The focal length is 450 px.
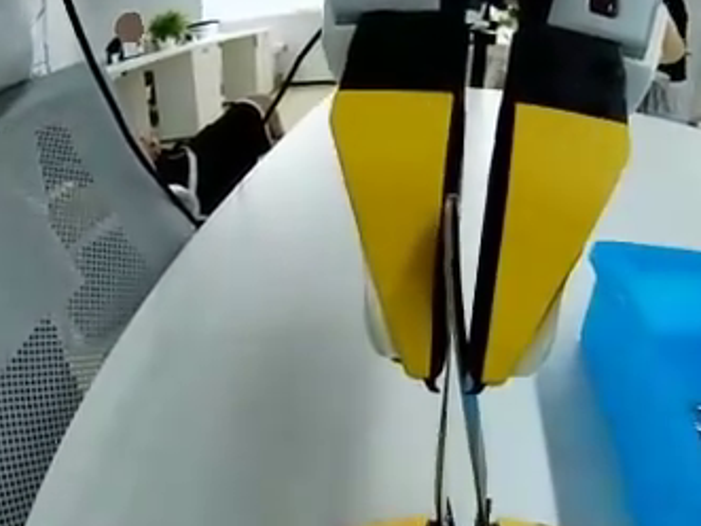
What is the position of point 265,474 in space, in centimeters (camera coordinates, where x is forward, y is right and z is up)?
(15.6, -3.6, -7.8)

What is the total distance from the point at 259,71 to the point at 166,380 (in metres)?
4.28

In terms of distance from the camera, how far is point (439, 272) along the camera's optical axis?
0.07m

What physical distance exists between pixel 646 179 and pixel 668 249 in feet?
0.96

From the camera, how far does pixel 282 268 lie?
0.28 m

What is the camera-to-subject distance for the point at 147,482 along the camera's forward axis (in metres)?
0.15

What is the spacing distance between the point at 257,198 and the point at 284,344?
7.23 inches

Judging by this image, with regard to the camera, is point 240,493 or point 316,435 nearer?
point 240,493

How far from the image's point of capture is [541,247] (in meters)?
0.06

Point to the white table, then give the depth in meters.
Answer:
(210, 499), 0.147 meters

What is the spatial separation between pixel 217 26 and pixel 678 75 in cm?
418.1

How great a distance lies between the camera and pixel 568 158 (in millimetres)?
65

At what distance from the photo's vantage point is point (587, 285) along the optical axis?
24.3 centimetres

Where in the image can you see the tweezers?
[464, 435]

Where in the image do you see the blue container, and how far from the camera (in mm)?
[625,435], 137 mm

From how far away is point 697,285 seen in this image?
0.18 meters

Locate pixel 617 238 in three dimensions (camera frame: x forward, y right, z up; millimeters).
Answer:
(290, 196, 23)

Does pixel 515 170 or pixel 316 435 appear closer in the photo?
pixel 515 170

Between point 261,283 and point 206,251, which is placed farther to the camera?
point 206,251

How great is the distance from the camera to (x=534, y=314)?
0.06m
